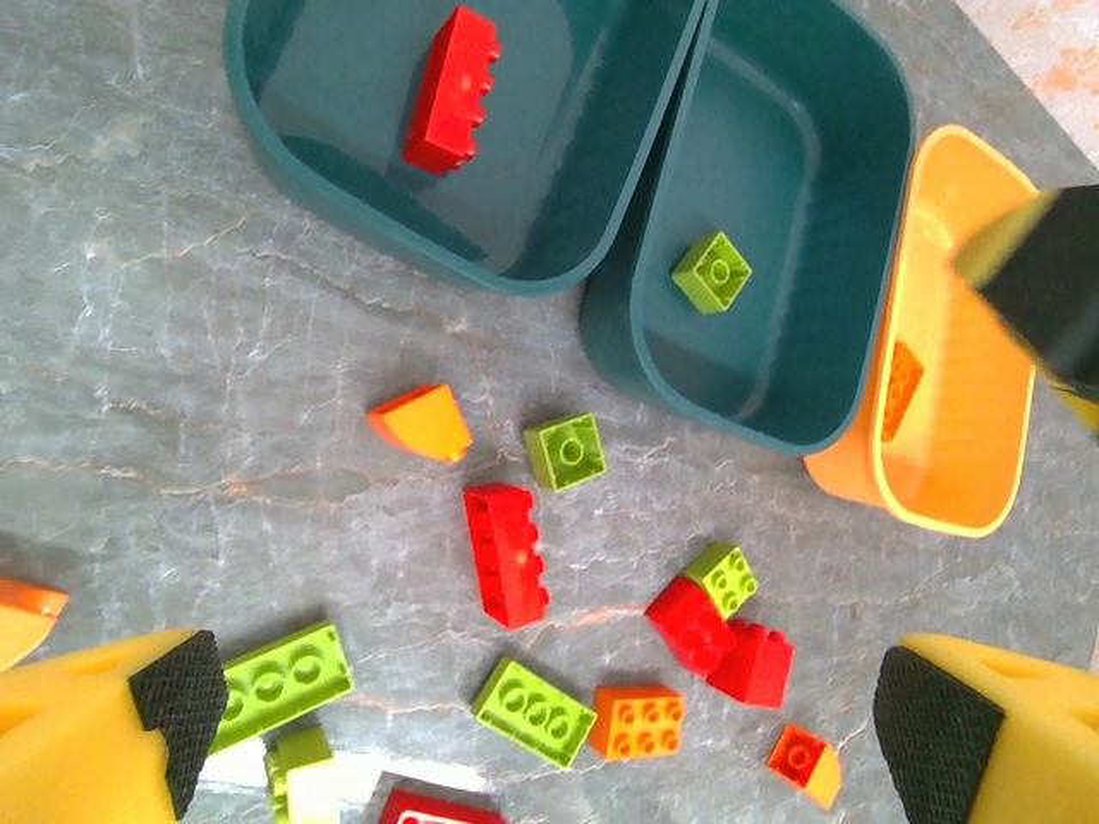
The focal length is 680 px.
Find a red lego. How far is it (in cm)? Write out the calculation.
Position in the image: (440, 145)
Endpoints: (423, 83), (479, 98)
Span in pixels = √((479 − 423)² + (98 − 83)²) = 58 px
Real span ≈ 2.6 cm
Distance = focal length × real span ÷ span in pixels = 680 × 2.6 ÷ 58 = 30.5 cm
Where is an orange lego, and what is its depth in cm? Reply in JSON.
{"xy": [639, 725], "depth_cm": 36.1}
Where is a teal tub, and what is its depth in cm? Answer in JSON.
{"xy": [787, 150], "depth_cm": 43.0}
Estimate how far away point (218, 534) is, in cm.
28.0
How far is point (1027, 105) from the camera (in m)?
0.575
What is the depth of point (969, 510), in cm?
45.4
